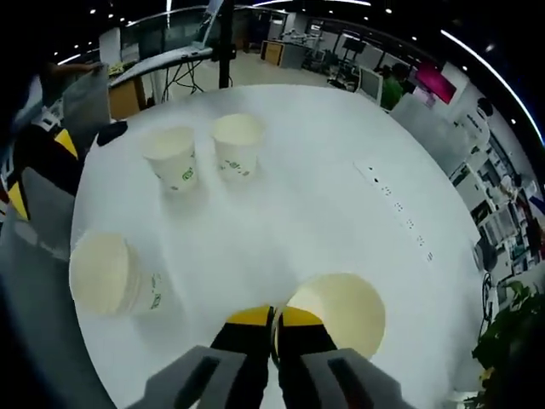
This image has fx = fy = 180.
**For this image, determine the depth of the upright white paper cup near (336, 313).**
13.8 cm

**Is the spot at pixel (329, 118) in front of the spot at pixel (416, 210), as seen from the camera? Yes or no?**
no

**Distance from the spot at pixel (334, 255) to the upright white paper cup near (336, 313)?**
10.0 cm

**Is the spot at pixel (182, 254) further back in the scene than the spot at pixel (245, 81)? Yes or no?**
no

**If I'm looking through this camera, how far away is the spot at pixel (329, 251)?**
22.9 cm

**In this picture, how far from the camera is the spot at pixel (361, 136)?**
42.5 cm

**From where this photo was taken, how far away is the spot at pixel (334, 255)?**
22.8 cm

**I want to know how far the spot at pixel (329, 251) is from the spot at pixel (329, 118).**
40.3 cm

